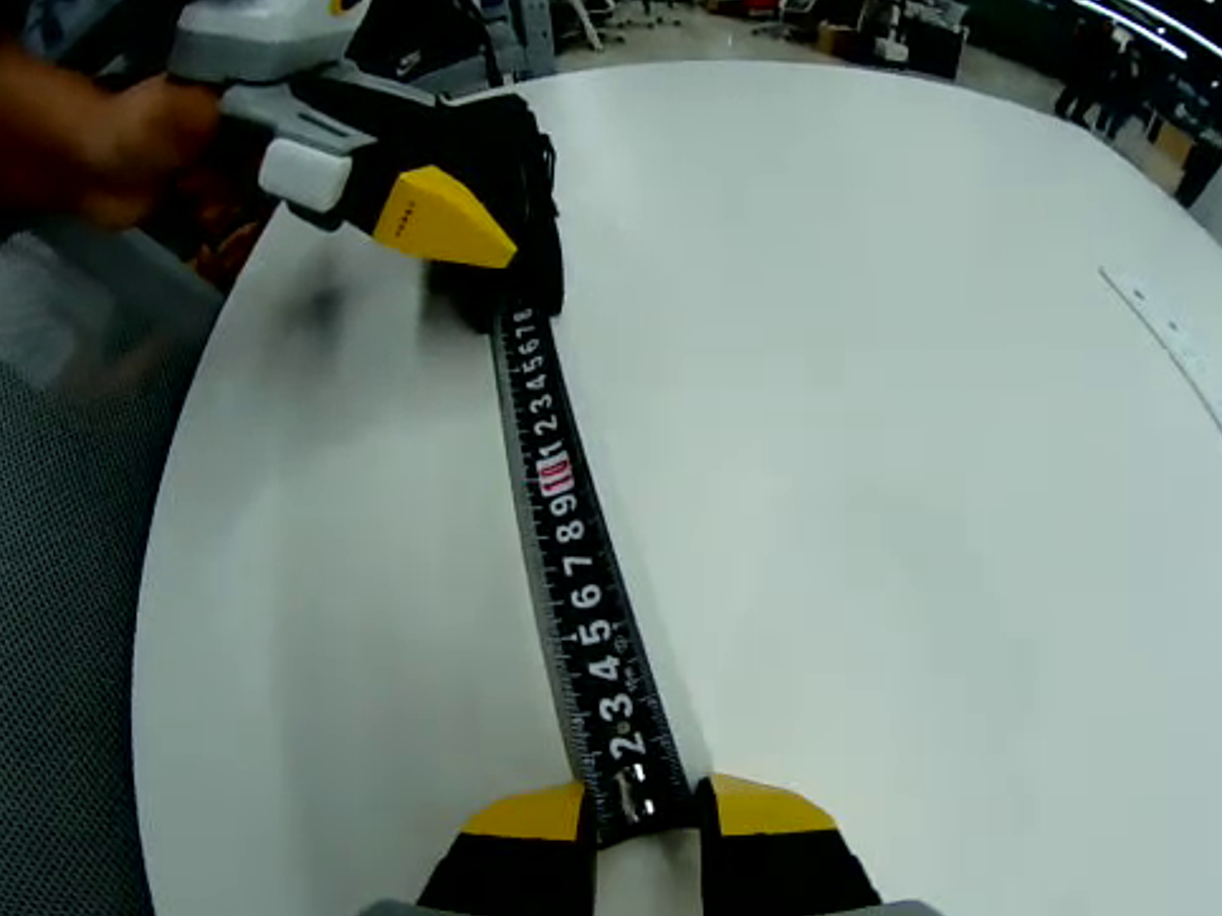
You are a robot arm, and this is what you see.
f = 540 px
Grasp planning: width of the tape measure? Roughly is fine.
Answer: about 25 mm
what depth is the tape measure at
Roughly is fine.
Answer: about 125 mm
